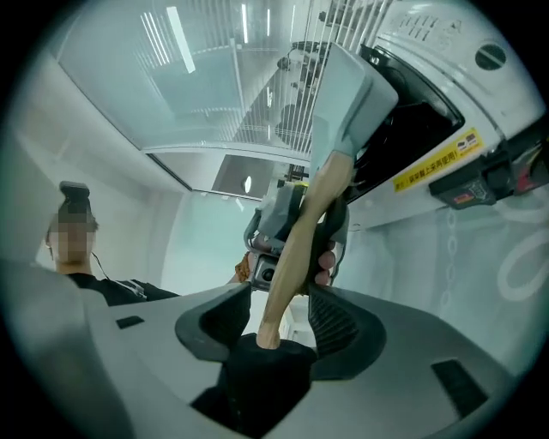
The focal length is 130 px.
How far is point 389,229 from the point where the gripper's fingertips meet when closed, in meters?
0.202

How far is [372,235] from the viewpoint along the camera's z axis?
0.207 metres

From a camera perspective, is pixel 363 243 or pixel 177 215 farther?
pixel 177 215

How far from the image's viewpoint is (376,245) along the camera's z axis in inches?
7.56

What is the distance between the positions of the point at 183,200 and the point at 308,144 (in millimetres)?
1833

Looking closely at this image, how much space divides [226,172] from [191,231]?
115.3cm

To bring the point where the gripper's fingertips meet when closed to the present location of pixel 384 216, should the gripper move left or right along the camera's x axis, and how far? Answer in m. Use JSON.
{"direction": "right", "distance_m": 0.160}

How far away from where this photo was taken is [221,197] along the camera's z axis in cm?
165.9

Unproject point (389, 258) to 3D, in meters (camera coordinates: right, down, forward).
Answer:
(0.173, 0.059, 0.154)

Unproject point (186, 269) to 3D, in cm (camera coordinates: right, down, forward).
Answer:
(-117.0, 65.9, 145.1)

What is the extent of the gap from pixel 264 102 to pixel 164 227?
2.263m

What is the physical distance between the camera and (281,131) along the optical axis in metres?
0.602

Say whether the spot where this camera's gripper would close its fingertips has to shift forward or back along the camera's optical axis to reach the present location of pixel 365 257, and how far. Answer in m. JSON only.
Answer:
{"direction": "forward", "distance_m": 0.106}

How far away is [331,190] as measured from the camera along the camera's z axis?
0.301ft

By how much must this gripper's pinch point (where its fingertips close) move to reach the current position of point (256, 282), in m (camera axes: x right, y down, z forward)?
(-0.018, 0.029, 0.051)

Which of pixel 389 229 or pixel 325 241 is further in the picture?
pixel 389 229

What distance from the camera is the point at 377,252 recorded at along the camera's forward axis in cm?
18.4

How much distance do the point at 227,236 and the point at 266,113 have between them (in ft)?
4.508

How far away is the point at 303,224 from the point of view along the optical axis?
93mm

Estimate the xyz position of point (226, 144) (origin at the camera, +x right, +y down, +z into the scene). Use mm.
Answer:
(-311, -483, 735)

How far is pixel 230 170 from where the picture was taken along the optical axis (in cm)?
211.5

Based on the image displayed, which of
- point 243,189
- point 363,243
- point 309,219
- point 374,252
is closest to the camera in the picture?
point 309,219

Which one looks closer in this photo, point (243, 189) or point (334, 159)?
point (334, 159)

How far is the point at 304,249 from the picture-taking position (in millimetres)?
92

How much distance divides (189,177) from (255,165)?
3.552ft

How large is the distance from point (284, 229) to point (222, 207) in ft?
5.539

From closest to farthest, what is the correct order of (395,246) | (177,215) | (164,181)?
1. (395,246)
2. (164,181)
3. (177,215)
